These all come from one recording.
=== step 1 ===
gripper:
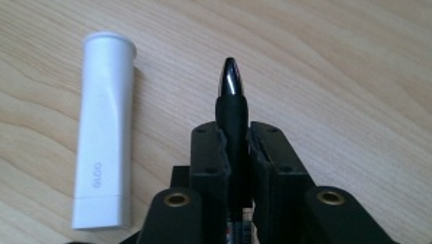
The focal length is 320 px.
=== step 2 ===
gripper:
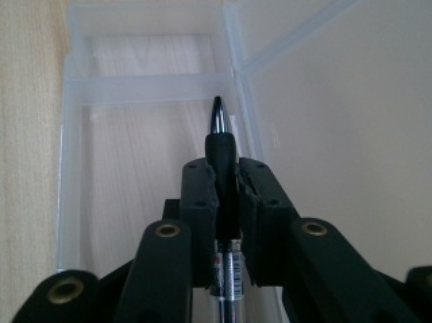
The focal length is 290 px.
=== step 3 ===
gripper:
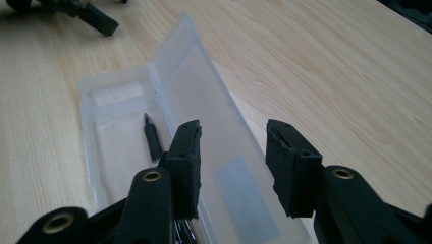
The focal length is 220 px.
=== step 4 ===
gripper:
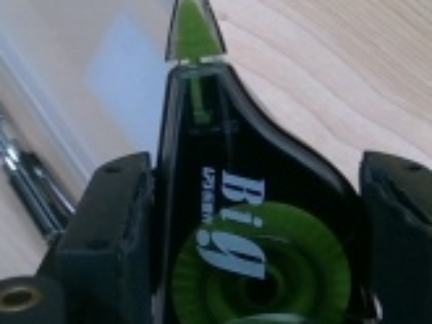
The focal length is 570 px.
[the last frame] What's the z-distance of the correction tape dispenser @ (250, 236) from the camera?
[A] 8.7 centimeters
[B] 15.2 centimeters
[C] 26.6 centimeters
A
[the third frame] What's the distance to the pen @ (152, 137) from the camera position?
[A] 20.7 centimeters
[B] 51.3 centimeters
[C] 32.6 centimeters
A
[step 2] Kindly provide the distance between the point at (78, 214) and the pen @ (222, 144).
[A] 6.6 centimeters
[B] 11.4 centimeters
A
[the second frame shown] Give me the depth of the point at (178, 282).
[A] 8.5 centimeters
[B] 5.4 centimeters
B
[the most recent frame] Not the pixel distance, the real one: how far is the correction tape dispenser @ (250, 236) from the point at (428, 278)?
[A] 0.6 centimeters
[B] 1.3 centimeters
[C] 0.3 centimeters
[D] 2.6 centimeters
D
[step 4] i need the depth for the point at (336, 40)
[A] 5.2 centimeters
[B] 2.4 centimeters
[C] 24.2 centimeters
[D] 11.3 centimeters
C
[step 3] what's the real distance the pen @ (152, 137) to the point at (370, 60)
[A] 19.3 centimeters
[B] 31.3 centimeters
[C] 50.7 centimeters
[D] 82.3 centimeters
B
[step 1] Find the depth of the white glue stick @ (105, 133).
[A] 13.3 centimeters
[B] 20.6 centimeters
A
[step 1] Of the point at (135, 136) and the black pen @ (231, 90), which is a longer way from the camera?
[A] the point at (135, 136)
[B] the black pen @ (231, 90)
A
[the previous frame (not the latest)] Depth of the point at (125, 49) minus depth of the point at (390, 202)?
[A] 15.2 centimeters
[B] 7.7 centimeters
B
